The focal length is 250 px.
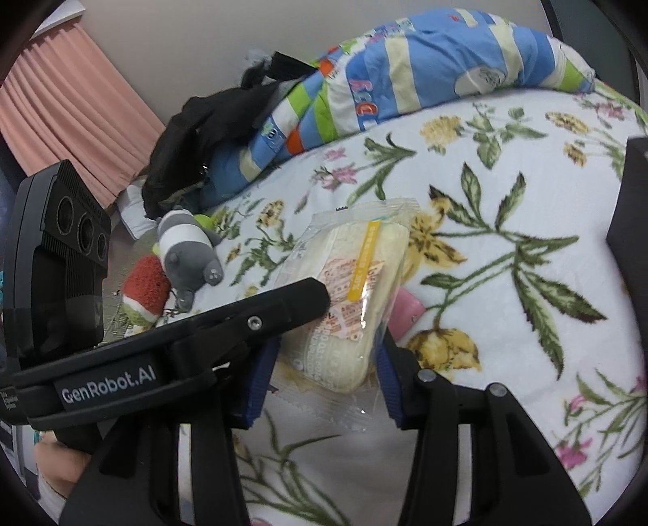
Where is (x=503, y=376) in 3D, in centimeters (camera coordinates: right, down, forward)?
(12.8, 8.1, 13.1)

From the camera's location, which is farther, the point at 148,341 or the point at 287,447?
the point at 287,447

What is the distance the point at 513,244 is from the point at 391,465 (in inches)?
8.42

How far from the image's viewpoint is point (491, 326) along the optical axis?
15.7 cm

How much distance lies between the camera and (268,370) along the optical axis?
90mm

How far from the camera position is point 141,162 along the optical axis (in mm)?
960

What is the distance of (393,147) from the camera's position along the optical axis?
389 mm

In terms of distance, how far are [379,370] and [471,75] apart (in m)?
0.52

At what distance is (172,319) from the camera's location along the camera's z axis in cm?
43.8

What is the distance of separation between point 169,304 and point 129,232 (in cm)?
73.3

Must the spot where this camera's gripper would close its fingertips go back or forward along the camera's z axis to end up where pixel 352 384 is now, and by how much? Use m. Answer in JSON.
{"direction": "back", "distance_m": 0.033}

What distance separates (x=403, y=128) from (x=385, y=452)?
497 mm

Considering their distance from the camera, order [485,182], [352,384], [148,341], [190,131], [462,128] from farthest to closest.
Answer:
1. [190,131]
2. [462,128]
3. [485,182]
4. [352,384]
5. [148,341]

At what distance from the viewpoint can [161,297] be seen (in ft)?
1.62

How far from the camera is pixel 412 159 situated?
0.34 meters

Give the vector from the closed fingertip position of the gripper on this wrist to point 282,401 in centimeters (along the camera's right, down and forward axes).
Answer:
(-4.4, 10.0, 8.8)

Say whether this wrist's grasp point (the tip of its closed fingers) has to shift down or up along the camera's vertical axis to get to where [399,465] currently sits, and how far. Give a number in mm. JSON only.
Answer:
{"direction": "down", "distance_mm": 111}

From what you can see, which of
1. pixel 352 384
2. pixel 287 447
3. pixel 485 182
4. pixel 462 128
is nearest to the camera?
pixel 352 384

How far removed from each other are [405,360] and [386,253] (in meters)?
0.05

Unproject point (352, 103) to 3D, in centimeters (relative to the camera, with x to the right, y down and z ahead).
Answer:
(5.8, -34.9, 46.1)

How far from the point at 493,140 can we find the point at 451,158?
0.08m

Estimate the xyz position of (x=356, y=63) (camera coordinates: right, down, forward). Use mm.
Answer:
(65, -428, 402)

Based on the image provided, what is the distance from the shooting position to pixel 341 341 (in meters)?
0.10

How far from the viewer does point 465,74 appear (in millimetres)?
310

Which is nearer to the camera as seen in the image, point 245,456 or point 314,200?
point 245,456

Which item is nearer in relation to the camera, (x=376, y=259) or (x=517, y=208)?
(x=376, y=259)

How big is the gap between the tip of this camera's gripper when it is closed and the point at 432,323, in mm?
107
